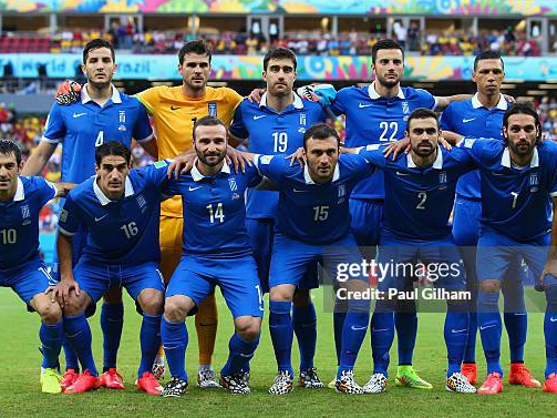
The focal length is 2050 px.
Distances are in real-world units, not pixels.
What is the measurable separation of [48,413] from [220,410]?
3.70 ft

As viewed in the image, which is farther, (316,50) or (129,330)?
(316,50)

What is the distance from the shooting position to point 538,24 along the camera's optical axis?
2928 inches

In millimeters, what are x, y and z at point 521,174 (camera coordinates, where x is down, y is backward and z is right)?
(-252, -15084, 1782)

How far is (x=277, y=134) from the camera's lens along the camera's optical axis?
52.7 ft

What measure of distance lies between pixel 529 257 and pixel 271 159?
7.00ft

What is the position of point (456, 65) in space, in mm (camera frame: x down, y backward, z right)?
(-4853, -69725, 6057)

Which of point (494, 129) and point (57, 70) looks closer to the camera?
point (494, 129)

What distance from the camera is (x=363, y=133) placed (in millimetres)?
16301

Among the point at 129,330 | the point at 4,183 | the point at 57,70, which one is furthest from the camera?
the point at 57,70

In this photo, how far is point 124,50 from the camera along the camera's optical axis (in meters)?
70.9

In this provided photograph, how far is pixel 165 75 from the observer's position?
69087mm

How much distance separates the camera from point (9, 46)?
70.5m

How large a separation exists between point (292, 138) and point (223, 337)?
8757 mm

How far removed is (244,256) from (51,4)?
58611 mm

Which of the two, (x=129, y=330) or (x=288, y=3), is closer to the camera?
(x=129, y=330)

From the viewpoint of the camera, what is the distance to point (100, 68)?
52.8 feet

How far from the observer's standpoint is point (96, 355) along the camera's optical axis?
20240 mm

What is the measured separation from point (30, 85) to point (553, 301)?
176ft

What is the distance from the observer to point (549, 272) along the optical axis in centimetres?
1513

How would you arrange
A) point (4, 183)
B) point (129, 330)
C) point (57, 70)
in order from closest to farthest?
point (4, 183) < point (129, 330) < point (57, 70)

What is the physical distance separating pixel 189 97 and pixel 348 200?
188 cm

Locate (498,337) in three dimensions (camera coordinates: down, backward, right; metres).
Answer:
(0.97, -15.48, 1.66)
